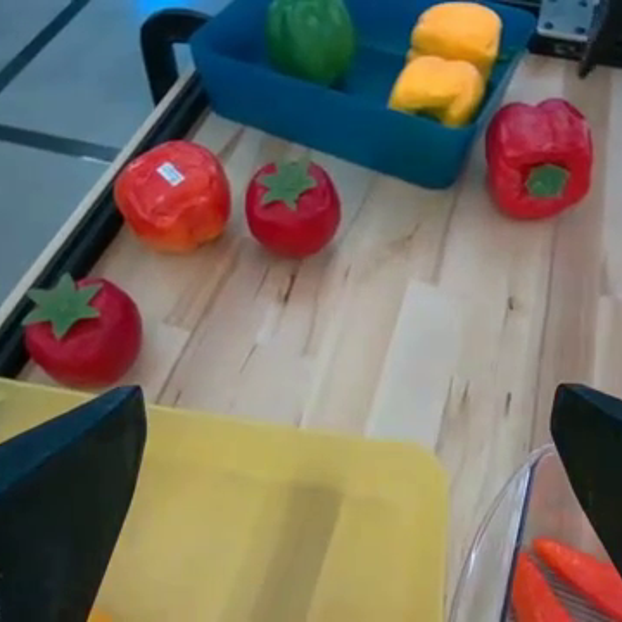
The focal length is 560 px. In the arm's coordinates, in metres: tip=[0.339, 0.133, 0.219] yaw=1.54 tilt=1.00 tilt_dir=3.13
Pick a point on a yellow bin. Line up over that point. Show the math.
Yellow bin: at (258, 501)
Spot straight below the gripper: (326, 617)
Offset right in the picture ≈ -0.038 m
Offset up in the picture ≈ 0.059 m
Picture right, in the arm's axes = (cos(yaw), sin(yaw)) = (cos(1.54), sin(1.54)) = (0.031, 1.000)
Picture up, in the arm's axes = (-sin(yaw), cos(yaw)) = (-1.000, 0.031)
Move = offset right × picture right + offset up × picture up = -0.038 × (0.031, 1.000) + 0.059 × (-1.000, 0.031) = (-0.060, -0.036) m
Goal = tip + move = (0.339, 0.133) + (-0.060, -0.036) = (0.279, 0.097) m
Length of the move = √((-0.060)² + (-0.036)²) = 0.070 m
Lined up to begin with (within 0.02 m)? 0.070 ≥ 0.02, so no
